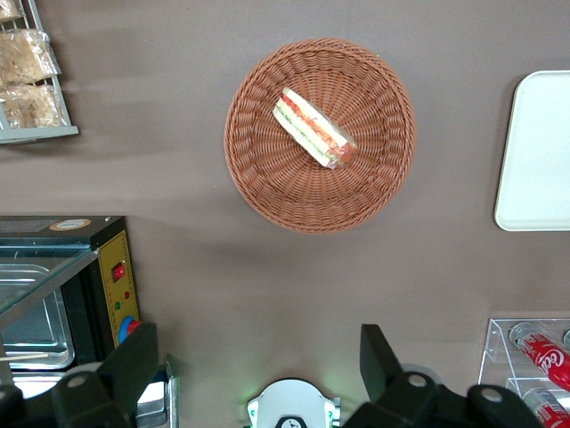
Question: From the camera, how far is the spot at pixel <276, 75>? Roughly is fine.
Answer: 53 cm

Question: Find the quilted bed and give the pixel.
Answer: This image doesn't seem to have a quilted bed in it.

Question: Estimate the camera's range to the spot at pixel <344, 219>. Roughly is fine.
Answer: 58 cm

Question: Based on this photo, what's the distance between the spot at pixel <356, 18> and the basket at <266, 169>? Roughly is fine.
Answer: 27 cm

